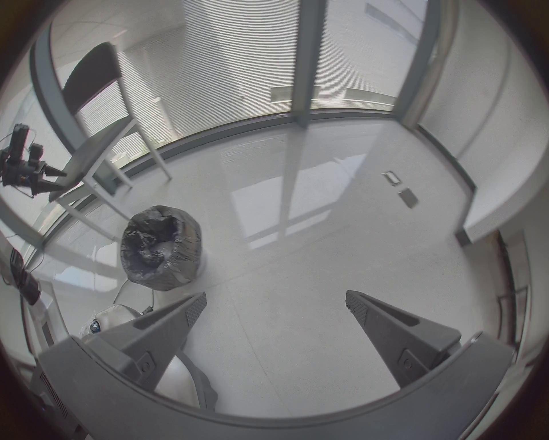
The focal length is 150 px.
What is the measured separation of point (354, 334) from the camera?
42.0 cm

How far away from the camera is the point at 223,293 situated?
498 mm

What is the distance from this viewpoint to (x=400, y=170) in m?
0.83

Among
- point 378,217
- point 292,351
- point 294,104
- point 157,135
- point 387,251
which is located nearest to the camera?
point 292,351

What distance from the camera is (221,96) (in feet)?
2.45

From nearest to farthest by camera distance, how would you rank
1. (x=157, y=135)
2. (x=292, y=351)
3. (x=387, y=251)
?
(x=292, y=351), (x=387, y=251), (x=157, y=135)

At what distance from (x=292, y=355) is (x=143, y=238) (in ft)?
2.06

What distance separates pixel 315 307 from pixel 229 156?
0.90 m

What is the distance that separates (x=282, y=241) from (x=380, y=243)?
1.502ft

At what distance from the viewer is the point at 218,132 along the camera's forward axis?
86.0 cm

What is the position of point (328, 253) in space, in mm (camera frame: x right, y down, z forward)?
(218, 136, 572)

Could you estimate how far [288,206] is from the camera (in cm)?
67.4

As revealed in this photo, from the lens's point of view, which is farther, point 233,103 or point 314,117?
point 314,117

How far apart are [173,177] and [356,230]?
1.04 meters

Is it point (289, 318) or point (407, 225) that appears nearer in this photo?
point (289, 318)

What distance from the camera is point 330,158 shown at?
0.83 m

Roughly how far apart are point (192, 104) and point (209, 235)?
0.83 m

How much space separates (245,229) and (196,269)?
10.83 inches

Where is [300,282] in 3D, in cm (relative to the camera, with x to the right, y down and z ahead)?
(9.8, 23.4, 52.0)

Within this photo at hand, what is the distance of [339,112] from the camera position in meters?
1.05

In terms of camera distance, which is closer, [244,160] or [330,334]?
[330,334]

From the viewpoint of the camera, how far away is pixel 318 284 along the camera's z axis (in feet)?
1.69

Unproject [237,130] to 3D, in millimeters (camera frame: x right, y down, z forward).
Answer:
(-251, -610, 903)
